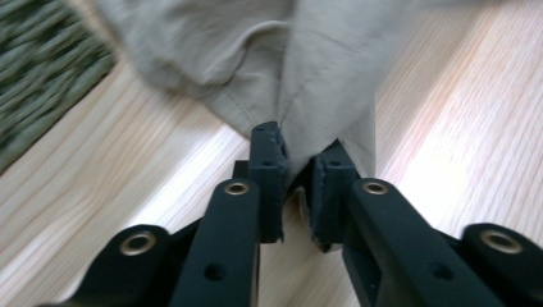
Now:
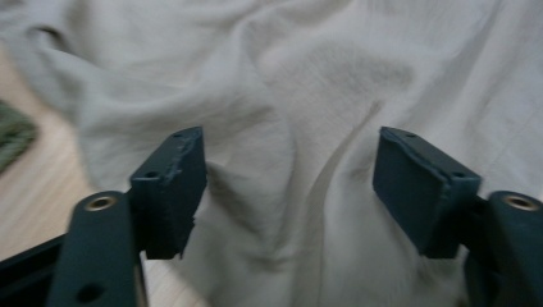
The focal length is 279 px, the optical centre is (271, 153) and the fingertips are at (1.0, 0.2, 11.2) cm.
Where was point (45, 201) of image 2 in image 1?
[125, 121]
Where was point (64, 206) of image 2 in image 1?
[141, 124]
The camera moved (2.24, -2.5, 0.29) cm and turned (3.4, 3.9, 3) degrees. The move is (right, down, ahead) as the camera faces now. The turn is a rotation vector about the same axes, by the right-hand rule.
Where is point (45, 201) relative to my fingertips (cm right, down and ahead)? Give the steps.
In image 1: (125, 121)
Lens distortion: small
Corrected for the turn = (125, 121) rotated by (-3.4, -3.9, -3) degrees = (99, 145)
Shift in y = 145 - 201 = -56 px
Pixels from centre = 145 - 153 = -8 px
Depth = (focal length × move down - pixels from centre × move ahead) / shift = (279 × (-2.5) - (-8) × 0.29) / (-56) = (-697.5 - (-2.32)) / (-56) = -695.18 / (-56) = 12.4 cm
Right of the camera ≈ -10.2 cm
Down from the camera ≈ 2.1 cm
From the fingertips = (right, down, depth) - fingertips = (-10.2, 2.1, 12.4) - (1.0, 0.2, 11.2) = (-11.2, 1.9, 1.2) cm
Would closing now pinch that exact spot? no
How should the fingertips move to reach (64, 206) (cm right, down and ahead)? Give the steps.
In image 1: (141, 124)
Lens distortion: small
Corrected for the turn = (141, 124) rotated by (-3.4, -3.9, -3) degrees = (117, 147)
Shift in y = 147 - 206 = -59 px
Pixels from centre = 147 - 153 = -6 px
Depth = (focal length × move down - pixels from centre × move ahead) / shift = (279 × (-2.5) - (-6) × 0.29) / (-59) = (-697.5 - (-1.74)) / (-59) = -695.76 / (-59) = 11.8 cm
Right of the camera ≈ -8.9 cm
Down from the camera ≈ 2.3 cm
From the fingertips = (right, down, depth) - fingertips = (-8.9, 2.3, 11.8) - (1.0, 0.2, 11.2) = (-9.9, 2.1, 0.6) cm
Would closing now pinch that exact spot? no
